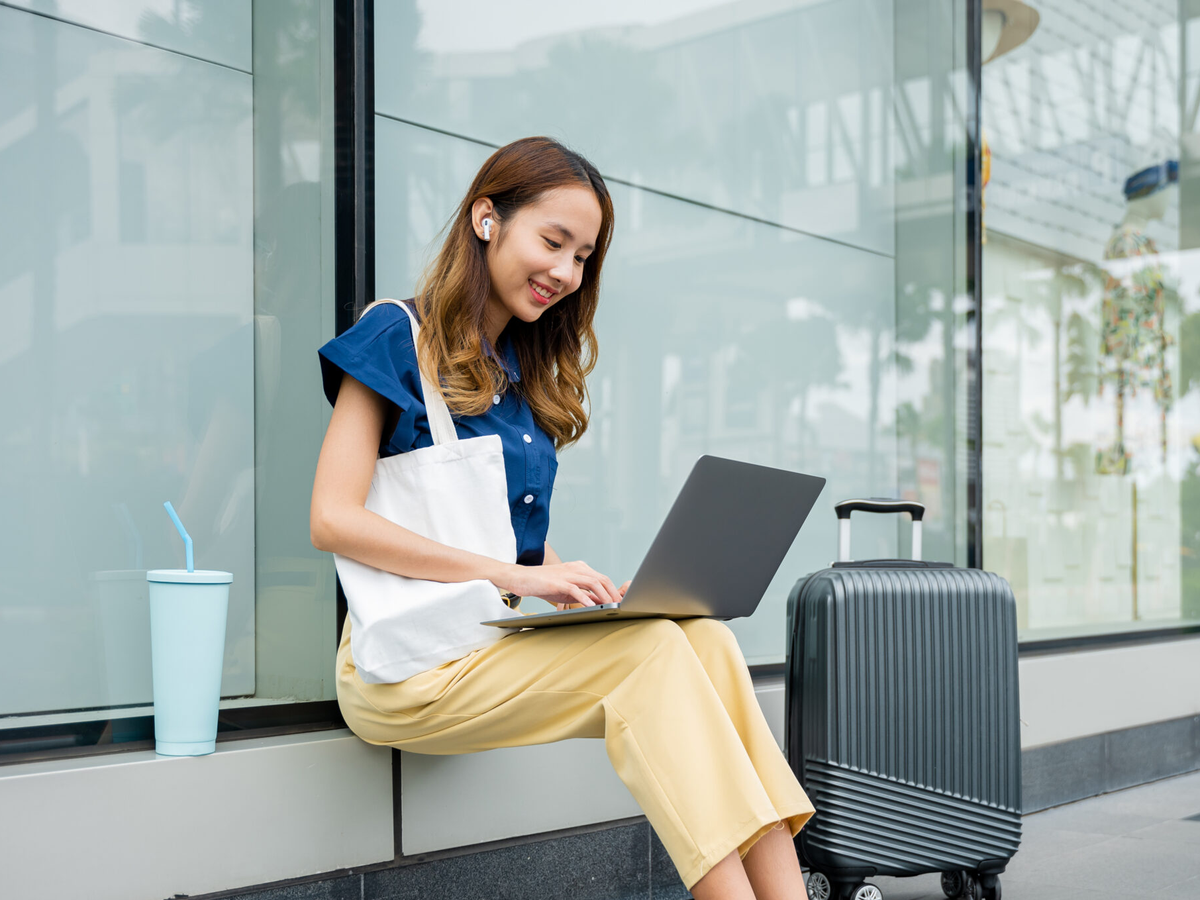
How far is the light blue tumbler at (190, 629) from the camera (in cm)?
207.0
